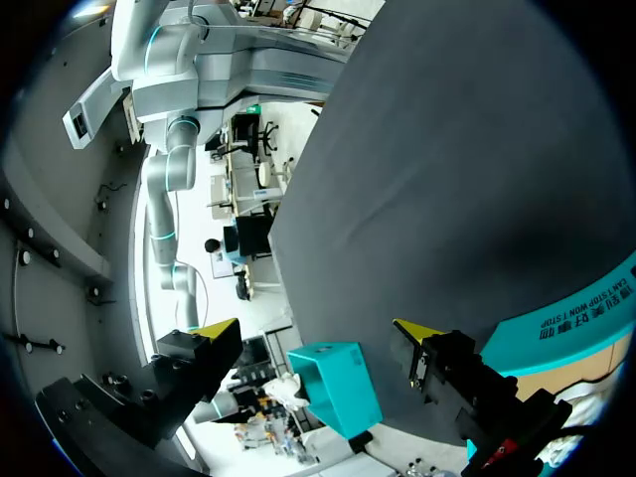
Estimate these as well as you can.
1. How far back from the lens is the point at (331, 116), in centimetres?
Around 51.2cm
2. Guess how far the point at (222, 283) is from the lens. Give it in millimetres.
Around 3075mm
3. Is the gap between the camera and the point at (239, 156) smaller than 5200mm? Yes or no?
Yes
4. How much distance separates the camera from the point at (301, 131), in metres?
Around 2.373m
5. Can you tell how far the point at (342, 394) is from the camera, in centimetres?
Around 47.5cm
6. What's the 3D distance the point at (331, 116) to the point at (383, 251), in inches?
Around 15.6in
